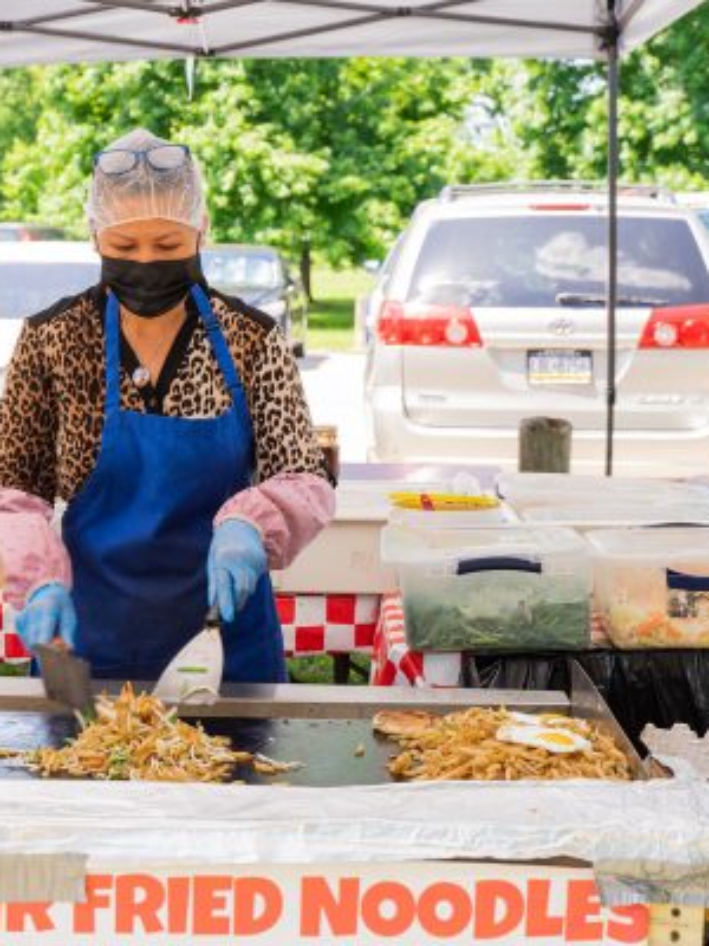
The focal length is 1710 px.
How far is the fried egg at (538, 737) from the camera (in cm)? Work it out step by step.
Edge pixels: (496, 733), (591, 745)
Real size ≈ 15.2 cm
Size in the image = √((591 - 496)² + (745 - 733)²) = 96 px
Depth = focal length × real size / size in the image = 1710 × 15.2 / 96 = 270.8 cm
